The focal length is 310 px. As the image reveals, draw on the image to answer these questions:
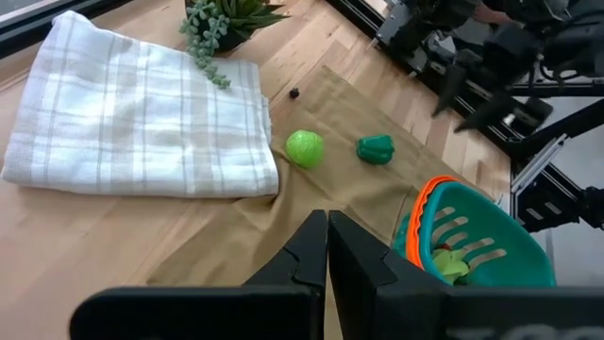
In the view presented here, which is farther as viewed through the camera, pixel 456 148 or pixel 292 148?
pixel 456 148

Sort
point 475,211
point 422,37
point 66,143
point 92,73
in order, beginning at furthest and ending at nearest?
1. point 422,37
2. point 475,211
3. point 92,73
4. point 66,143

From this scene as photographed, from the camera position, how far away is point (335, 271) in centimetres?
8.9

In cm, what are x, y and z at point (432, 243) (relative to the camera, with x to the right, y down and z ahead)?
(19.7, 10.8, 46.6)

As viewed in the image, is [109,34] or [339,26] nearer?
[109,34]

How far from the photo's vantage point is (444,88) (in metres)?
0.444

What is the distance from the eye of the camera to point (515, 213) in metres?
0.618

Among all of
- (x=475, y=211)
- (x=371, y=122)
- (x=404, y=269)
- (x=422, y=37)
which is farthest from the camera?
(x=422, y=37)

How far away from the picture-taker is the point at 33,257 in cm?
25.5

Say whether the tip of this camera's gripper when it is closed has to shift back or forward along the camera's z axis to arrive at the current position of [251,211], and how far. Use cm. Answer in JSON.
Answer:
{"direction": "forward", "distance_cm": 24.0}

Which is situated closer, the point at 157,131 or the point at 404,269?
the point at 404,269

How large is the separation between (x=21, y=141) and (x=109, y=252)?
0.122 metres

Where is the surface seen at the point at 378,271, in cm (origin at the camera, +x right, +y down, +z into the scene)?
(1.6, 2.1, 6.4)

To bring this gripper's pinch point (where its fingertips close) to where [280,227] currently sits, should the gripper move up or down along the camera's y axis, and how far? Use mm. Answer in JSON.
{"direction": "down", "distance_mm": 45}

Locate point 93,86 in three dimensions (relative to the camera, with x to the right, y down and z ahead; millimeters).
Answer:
(-220, -90, 317)

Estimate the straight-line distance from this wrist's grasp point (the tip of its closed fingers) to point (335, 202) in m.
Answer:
0.309

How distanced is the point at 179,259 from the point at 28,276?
0.381 feet

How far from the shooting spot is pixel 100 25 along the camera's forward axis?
1.224ft

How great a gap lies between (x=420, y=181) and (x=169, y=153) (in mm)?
395

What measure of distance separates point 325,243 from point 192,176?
0.275 m

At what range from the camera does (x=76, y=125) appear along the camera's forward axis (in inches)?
11.44

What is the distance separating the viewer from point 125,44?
35.5cm

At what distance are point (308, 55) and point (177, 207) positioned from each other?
0.353 m

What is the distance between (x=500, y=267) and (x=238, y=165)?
41.6cm

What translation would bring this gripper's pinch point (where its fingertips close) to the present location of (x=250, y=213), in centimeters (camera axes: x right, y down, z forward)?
(-7.1, 2.8, 23.7)

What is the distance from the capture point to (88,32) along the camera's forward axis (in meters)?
0.327

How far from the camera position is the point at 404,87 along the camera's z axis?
24.98 inches
